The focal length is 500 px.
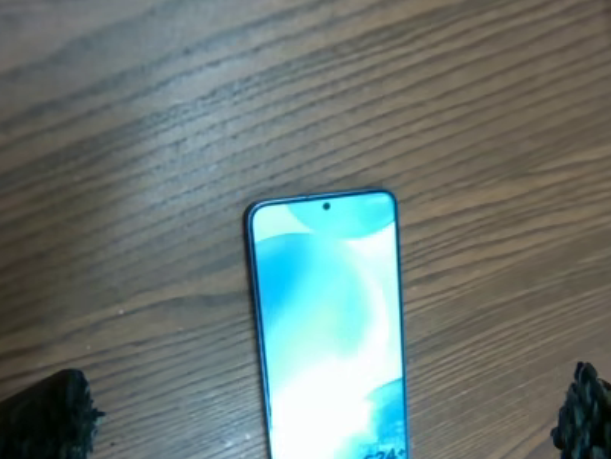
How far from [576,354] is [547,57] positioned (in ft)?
0.625

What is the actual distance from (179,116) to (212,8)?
0.048m

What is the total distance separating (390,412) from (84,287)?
163mm

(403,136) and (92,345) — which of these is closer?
(92,345)

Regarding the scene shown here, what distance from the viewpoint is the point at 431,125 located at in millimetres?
254

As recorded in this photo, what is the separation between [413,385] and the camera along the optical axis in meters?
0.275

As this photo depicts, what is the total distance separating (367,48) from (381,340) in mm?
145

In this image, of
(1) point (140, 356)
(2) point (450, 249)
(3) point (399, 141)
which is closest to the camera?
(1) point (140, 356)

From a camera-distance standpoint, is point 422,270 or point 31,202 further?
point 422,270

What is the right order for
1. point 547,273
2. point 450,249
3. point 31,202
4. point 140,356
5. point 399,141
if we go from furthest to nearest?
1. point 547,273
2. point 450,249
3. point 399,141
4. point 140,356
5. point 31,202

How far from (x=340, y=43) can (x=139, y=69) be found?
91 mm

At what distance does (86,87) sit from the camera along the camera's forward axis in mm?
200

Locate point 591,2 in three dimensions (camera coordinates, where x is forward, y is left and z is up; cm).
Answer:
(27.8, -16.9, 13.4)

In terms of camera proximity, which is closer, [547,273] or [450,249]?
[450,249]

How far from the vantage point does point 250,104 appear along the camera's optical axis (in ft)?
0.729

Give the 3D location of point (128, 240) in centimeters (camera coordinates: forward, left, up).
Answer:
(21.4, 7.4, -0.4)

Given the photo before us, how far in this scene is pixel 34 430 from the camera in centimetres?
8.1

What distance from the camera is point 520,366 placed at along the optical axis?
0.985 feet

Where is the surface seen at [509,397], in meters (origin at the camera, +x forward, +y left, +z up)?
(0.301, -0.127, -0.104)

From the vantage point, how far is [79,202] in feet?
0.675

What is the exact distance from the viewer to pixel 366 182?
0.247 m

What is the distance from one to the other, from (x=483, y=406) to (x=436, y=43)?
0.695 feet

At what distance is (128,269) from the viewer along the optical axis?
0.707ft
